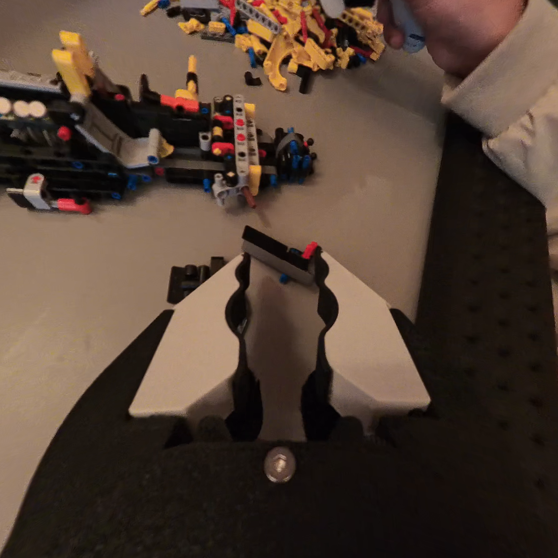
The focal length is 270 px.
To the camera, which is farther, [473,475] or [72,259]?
[72,259]

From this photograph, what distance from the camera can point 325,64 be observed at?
26.3 centimetres

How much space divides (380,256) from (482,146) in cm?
16.2

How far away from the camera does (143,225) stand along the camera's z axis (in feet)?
0.587

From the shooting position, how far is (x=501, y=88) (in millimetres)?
211

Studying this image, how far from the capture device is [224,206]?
0.196 metres

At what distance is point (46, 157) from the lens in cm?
15.4

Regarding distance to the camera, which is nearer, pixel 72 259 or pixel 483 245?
pixel 72 259

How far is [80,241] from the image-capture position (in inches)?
6.60

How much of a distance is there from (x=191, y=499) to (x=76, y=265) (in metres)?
0.163

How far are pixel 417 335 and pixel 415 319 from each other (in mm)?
120

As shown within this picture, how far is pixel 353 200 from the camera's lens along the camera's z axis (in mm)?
220

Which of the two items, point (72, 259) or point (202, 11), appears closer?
point (72, 259)

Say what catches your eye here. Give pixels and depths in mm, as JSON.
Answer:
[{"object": "long black car chassis", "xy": [106, 141], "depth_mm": 163}, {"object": "black mat", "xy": [483, 271], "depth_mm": 189}]

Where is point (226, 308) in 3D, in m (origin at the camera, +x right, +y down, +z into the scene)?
(-0.018, 0.010, 0.094)

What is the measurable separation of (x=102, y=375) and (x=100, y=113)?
16.7 centimetres

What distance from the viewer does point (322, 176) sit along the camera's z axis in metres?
0.224

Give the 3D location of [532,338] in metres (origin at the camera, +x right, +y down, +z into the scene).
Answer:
(0.171, 0.040, 0.174)
